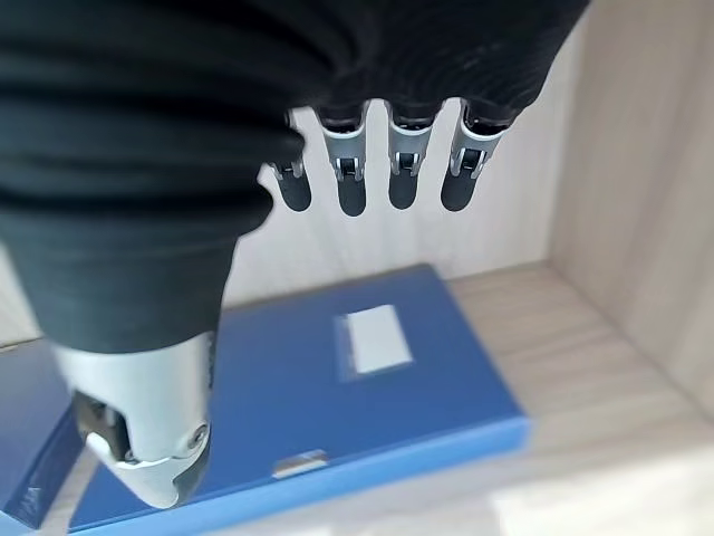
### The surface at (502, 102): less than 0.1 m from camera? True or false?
True.

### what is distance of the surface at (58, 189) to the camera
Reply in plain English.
Roughly 0.043 m.

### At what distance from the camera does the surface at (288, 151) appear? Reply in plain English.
Approximately 0.064 m.

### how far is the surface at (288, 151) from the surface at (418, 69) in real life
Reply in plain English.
Just about 0.029 m.

